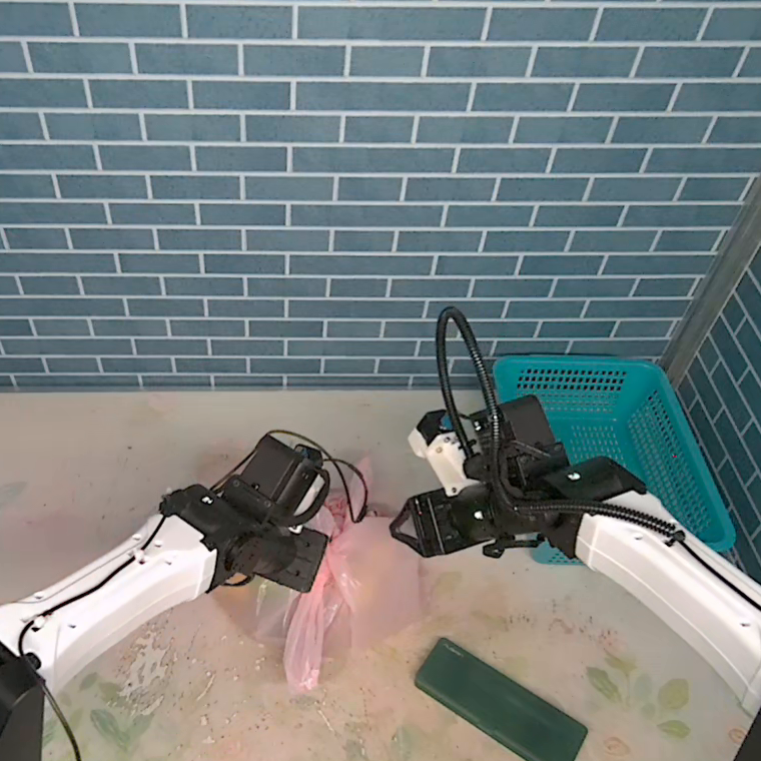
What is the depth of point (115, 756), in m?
0.862
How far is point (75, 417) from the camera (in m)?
1.222
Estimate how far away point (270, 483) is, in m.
0.667
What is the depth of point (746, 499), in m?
1.060
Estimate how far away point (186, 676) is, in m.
0.926
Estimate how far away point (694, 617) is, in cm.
51.4
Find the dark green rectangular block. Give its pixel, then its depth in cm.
(527, 723), 87.3 cm
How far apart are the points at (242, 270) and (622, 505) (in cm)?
68.5
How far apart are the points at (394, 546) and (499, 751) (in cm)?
29.9
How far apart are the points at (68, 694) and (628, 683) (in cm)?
69.4
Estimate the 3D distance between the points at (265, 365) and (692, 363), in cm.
69.8
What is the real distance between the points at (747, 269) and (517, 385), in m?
0.352
